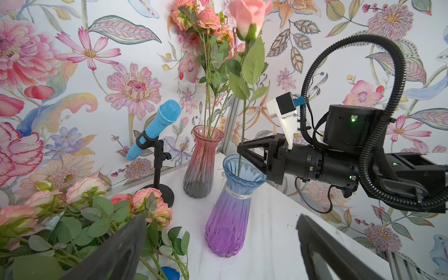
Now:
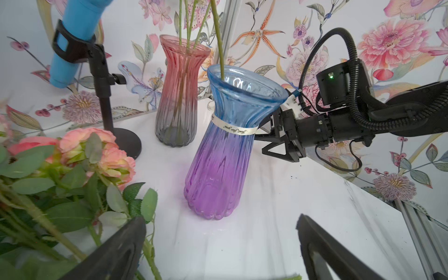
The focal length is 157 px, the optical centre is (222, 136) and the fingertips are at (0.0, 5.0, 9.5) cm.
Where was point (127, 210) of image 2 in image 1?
[172, 245]
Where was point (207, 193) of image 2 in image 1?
[221, 237]
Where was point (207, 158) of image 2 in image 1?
[221, 212]
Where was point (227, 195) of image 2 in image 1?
[234, 239]
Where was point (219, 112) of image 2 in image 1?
[229, 185]
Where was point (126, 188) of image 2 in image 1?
[170, 230]
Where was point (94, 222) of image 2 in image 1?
[153, 252]
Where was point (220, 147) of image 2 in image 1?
[230, 205]
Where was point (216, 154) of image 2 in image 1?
[227, 209]
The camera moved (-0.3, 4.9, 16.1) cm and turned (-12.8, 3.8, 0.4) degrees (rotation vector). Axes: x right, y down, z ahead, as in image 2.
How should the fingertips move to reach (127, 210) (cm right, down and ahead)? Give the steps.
Match in image 1: (172, 245)
Lens distortion: small
With the camera's turn undone = (172, 245) rotated by (12.8, -3.8, -0.4) degrees = (167, 201)
Shift in x = 167 − 127 = 40 px
Pixels from centre = 167 − 222 = -55 px
Depth = (focal length × move right − pixels from centre × move ahead) ÷ shift = (157 × (-0.3) − (-55) × 16.1) ÷ 40 = (-47.1 − (-885.5)) ÷ 40 = 838.4 ÷ 40 = 21.0 cm
Right of the camera ≈ -12.7 cm
Down from the camera ≈ 9.2 cm
Offset = (right, down, depth) − fingertips = (-12.7, 9.2, 21.0) − (0.0, 5.0, 9.5) = (-12.7, 4.2, 11.5) cm
Is that point where the fingertips would close? no
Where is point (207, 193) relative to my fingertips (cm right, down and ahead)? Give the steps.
Match in image 1: (221, 237)
Lens distortion: small
With the camera's turn undone = (221, 237) rotated by (12.8, -3.8, -0.4) degrees = (212, 193)
Shift in x = 212 − 207 = 5 px, too small to triangulate
Estimated depth ≈ 24.5 cm
Right of the camera ≈ -2.3 cm
Down from the camera ≈ 8.3 cm
Offset = (right, down, depth) − fingertips = (-2.3, 8.3, 24.5) − (0.0, 5.0, 9.5) = (-2.3, 3.3, 15.0) cm
Is that point where the fingertips would close? no
